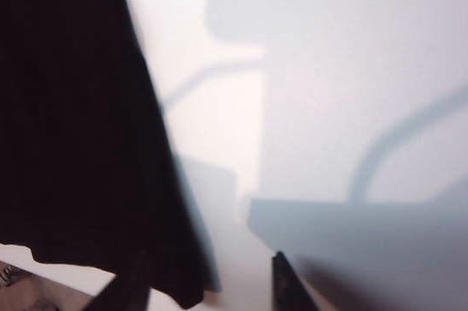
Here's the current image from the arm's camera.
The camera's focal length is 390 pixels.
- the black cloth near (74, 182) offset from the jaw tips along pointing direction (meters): 0.07
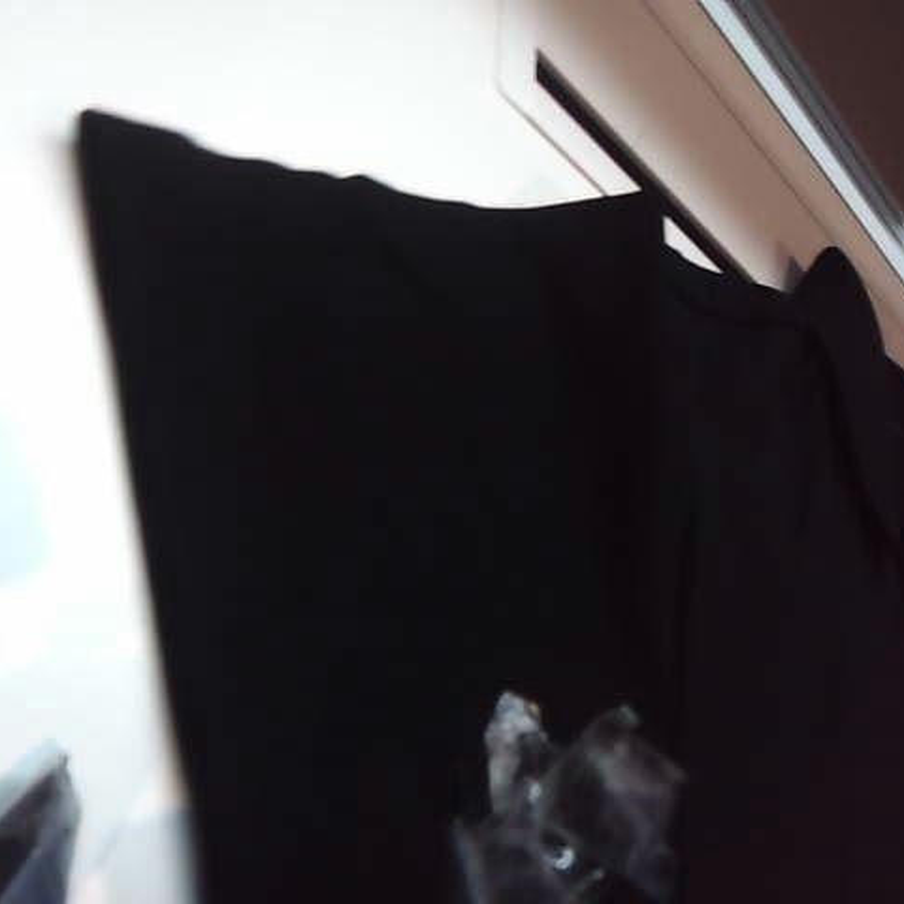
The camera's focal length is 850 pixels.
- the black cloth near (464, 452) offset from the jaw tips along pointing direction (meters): 0.08
